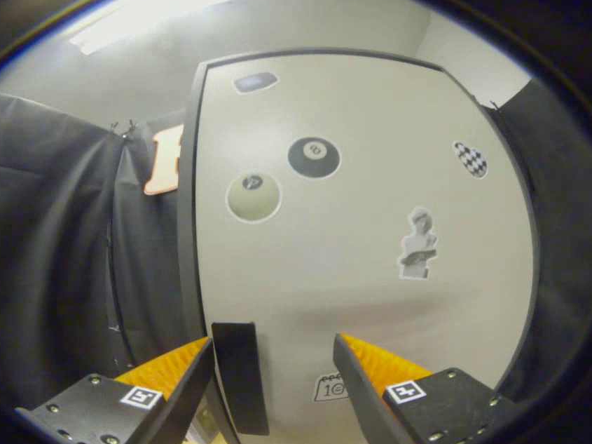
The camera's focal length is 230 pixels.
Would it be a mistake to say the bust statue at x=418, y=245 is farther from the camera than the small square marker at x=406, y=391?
No.
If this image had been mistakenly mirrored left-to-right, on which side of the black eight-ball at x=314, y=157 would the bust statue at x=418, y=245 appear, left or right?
Left.
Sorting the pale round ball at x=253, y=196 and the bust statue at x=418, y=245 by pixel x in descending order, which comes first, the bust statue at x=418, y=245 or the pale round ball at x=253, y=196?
The bust statue.
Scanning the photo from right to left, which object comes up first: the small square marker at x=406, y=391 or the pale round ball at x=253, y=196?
The small square marker.
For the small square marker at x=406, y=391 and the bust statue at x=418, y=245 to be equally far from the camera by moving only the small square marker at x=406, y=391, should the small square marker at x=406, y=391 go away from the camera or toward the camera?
Away from the camera.
